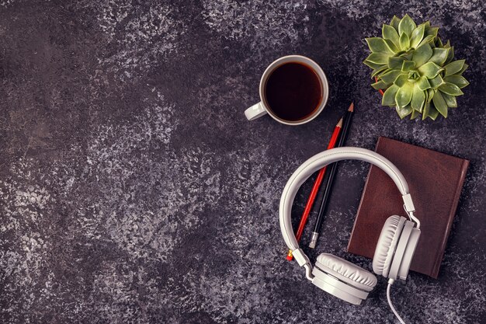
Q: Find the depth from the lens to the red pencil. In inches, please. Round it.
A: 36
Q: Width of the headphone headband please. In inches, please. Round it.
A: 6
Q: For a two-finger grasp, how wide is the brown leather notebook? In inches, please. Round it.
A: 5
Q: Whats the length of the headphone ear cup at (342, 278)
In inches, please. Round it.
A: 3
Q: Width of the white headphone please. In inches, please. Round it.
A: 6
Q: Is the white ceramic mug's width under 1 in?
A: No.
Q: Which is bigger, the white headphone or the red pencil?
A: white headphone
